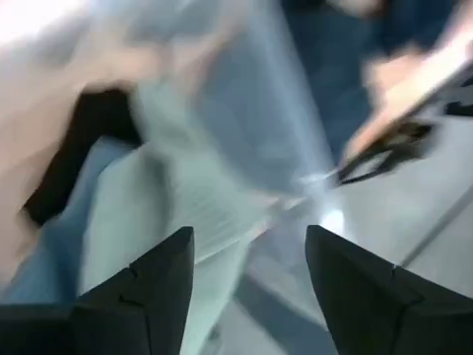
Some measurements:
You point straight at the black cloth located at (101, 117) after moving 0.096 m to the left and 0.019 m up.
